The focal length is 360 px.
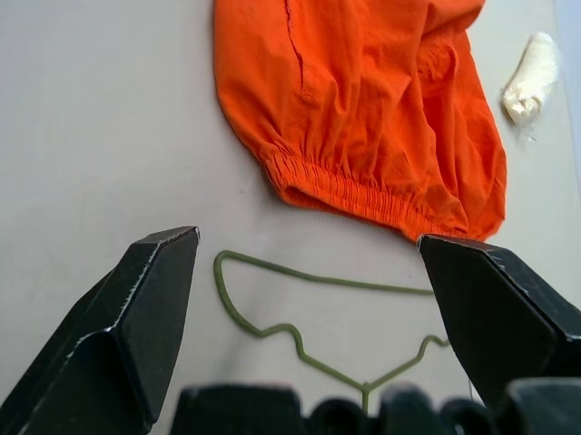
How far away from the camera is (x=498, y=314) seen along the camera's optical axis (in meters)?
0.068

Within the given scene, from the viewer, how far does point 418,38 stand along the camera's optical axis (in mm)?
291

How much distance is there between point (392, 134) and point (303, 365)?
181 millimetres

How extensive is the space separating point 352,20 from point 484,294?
0.796ft

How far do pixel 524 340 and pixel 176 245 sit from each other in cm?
7.1

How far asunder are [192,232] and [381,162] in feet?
0.678

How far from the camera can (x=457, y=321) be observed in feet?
0.273

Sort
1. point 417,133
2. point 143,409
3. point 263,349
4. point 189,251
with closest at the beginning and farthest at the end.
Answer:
point 143,409 → point 189,251 → point 263,349 → point 417,133

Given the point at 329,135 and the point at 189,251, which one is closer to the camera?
the point at 189,251

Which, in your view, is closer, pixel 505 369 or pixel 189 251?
pixel 505 369

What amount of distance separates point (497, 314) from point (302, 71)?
0.195 m

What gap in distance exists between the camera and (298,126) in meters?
0.228

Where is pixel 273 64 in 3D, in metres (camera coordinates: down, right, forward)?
(-0.090, -0.008, 0.215)

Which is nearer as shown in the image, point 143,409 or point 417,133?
point 143,409

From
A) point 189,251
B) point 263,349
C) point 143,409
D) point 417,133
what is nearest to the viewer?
point 143,409

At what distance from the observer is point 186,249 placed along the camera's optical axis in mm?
90

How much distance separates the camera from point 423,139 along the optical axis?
0.978ft

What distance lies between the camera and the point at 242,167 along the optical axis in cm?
20.8

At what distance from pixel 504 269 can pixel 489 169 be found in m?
0.326

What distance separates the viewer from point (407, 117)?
29.7cm

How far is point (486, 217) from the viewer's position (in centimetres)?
35.6

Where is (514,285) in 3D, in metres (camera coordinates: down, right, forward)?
(0.013, 0.041, 0.065)

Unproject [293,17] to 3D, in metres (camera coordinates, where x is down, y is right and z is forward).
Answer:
(-0.132, 0.004, 0.240)
